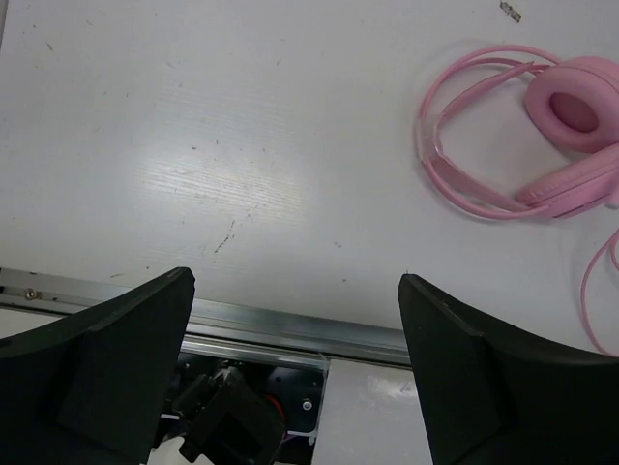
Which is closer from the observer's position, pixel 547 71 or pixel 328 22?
pixel 547 71

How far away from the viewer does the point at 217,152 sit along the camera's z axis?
415 millimetres

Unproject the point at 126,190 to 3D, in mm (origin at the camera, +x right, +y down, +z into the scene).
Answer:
(-198, -49, 408)

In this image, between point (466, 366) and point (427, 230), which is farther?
point (427, 230)

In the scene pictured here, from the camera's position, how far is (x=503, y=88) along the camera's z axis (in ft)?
1.437

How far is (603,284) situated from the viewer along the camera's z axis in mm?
452

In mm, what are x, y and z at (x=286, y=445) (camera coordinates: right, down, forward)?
(-26, 234, 422)

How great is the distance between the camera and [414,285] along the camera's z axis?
0.415 ft

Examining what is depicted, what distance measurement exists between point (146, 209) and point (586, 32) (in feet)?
1.795

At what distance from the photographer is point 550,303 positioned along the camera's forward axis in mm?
447

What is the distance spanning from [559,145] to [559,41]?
0.124 meters

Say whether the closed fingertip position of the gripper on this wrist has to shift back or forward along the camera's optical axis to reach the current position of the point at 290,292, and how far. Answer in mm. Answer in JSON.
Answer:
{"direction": "forward", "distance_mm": 275}

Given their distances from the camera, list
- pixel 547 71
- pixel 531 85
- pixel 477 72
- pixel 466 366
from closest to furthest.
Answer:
pixel 466 366 < pixel 547 71 < pixel 531 85 < pixel 477 72

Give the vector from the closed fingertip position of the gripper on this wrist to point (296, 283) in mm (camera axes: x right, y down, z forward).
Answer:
(-9, 36, 275)

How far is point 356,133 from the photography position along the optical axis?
16.79 inches

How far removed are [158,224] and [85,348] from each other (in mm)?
353

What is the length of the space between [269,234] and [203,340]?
0.452 feet

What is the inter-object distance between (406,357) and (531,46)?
391 mm

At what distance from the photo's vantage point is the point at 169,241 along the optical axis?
41.3 centimetres

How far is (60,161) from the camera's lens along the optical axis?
402mm

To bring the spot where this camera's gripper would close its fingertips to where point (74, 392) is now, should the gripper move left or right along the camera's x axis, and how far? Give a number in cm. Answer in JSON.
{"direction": "left", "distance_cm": 4.2}

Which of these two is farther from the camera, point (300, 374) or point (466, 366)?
point (300, 374)

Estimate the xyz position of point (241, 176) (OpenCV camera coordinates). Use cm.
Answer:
(-7.5, -6.5, 41.8)

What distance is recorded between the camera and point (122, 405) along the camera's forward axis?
0.096 m

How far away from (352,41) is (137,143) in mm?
263

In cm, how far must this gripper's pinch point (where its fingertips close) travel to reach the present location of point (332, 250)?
27.9

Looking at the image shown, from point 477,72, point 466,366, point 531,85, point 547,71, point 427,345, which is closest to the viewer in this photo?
point 466,366
